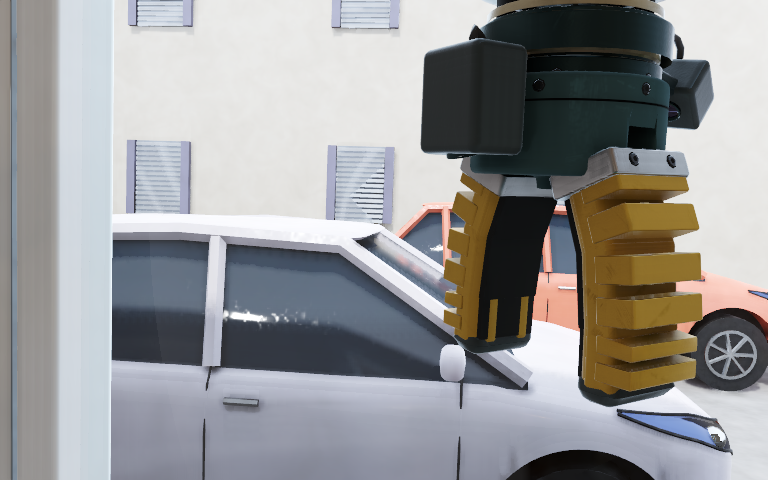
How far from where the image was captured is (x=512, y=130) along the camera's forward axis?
0.21 metres

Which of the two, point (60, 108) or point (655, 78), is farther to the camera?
point (60, 108)

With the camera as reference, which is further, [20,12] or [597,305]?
[20,12]

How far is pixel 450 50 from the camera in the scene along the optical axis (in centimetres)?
21.2

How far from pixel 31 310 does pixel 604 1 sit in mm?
596

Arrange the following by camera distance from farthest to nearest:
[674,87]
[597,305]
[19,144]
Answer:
[19,144]
[674,87]
[597,305]

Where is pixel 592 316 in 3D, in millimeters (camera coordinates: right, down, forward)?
(68, 25, 213)

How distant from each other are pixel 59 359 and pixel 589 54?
56.3 cm

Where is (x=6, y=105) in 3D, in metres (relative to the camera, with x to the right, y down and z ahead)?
(-0.366, -0.130, 0.628)

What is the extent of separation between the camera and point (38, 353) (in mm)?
613

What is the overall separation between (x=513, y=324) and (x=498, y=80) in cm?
11.3

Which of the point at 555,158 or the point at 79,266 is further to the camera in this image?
the point at 79,266

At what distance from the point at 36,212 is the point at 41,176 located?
35mm

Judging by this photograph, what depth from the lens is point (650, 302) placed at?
0.663 feet

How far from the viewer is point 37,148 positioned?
60.2 cm

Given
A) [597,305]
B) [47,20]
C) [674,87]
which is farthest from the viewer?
[47,20]

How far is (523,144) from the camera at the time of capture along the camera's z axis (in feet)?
0.71

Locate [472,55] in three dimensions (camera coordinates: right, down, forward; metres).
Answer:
(0.028, -0.057, 0.202)

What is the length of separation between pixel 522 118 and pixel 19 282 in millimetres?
585

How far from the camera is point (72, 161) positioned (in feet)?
1.96

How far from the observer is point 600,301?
20.9 cm

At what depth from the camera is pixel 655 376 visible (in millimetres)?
207

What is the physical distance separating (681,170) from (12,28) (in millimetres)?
640
